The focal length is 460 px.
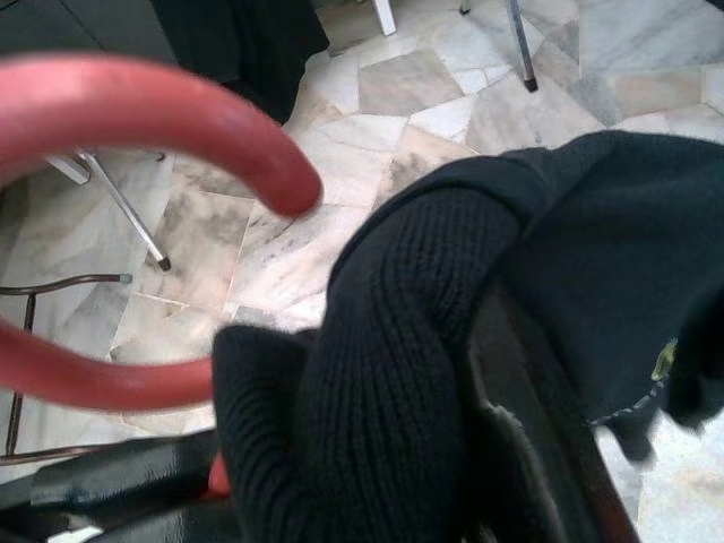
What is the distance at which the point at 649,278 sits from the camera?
107 millimetres

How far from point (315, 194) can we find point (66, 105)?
0.166ft

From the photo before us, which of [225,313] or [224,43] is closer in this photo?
[224,43]

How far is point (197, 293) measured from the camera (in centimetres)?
112.0

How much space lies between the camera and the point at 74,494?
0.109m

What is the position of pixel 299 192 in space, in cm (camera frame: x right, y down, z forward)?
(-1.5, -1.7, 10.4)

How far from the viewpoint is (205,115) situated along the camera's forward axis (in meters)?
0.087

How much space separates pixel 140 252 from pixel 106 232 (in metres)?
0.170

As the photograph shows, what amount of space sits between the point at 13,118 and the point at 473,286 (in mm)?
83

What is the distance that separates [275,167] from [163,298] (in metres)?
1.162

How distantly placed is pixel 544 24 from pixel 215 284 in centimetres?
107.7

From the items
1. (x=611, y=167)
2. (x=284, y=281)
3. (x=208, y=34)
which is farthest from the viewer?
(x=284, y=281)

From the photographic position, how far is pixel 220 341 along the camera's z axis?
7.3cm

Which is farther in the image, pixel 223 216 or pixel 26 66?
pixel 223 216

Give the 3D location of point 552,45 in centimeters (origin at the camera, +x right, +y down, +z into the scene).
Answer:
(47.9, -56.1, 114.6)

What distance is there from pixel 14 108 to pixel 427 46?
135.1cm

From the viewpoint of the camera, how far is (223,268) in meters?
1.128

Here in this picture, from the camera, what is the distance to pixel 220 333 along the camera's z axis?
7.6cm

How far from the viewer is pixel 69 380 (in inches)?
4.55

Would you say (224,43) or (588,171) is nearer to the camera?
(588,171)

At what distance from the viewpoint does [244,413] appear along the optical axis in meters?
0.058

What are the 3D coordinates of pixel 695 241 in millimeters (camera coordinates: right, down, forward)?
(78, -6, 107)

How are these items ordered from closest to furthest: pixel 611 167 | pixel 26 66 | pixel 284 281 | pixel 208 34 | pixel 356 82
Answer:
1. pixel 26 66
2. pixel 611 167
3. pixel 208 34
4. pixel 284 281
5. pixel 356 82
